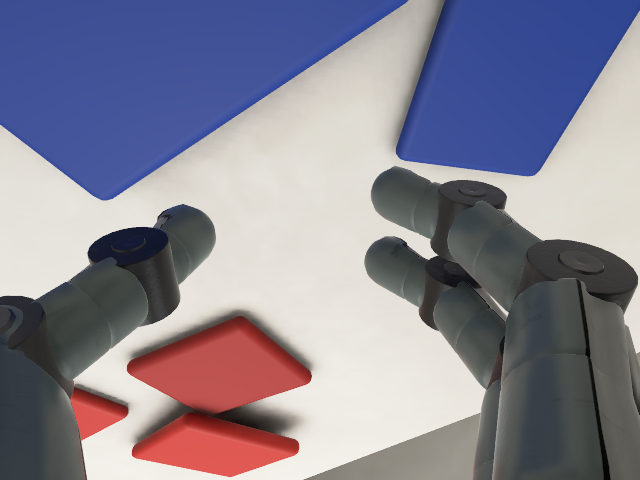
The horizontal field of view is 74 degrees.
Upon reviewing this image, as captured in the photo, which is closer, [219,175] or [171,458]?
[219,175]

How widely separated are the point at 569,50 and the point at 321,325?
0.29 m

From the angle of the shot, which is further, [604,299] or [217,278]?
[217,278]

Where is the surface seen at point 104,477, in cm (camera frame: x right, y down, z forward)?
(-34.2, 37.7, 66.9)

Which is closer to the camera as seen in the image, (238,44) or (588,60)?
(238,44)

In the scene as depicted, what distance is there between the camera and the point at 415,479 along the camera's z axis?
2207mm

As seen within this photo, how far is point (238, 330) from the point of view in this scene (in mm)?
380

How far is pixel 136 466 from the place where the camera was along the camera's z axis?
2.108ft

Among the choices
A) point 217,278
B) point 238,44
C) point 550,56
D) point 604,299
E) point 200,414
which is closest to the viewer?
point 604,299

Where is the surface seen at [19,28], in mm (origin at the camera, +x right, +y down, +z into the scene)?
(-136, -96, 191)

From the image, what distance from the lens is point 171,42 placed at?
0.20m

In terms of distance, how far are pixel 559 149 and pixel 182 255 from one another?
268 millimetres

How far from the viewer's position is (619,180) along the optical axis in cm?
30.1

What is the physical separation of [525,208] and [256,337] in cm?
25.4

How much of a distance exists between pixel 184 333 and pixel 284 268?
13.5 cm

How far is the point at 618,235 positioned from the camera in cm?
33.9

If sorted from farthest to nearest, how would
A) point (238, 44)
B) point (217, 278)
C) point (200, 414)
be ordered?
1. point (200, 414)
2. point (217, 278)
3. point (238, 44)

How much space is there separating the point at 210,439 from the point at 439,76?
457 millimetres

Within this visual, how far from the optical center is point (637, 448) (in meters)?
0.05

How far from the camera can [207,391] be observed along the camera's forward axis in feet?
1.49

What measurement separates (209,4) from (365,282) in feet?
0.81

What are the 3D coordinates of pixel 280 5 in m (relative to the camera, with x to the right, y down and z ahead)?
(-0.018, -0.105, 0.189)

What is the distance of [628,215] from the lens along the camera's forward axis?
0.32 meters
